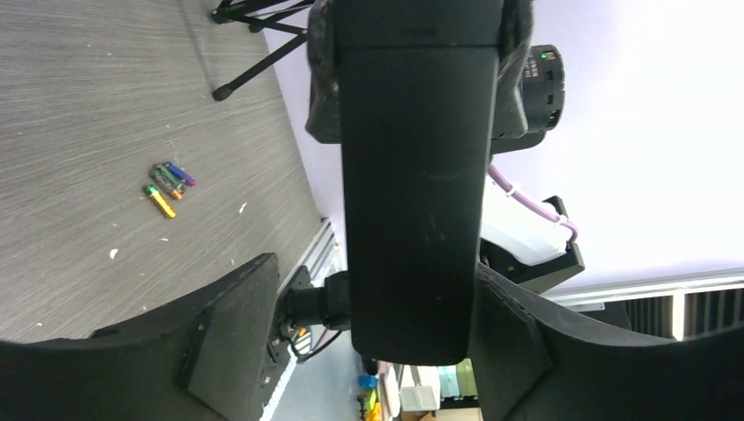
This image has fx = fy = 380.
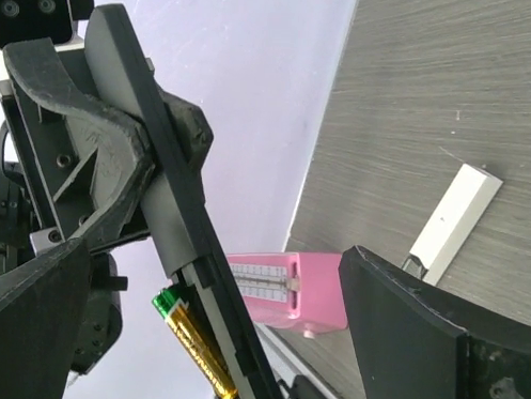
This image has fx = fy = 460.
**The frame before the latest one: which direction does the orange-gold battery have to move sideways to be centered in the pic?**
Right

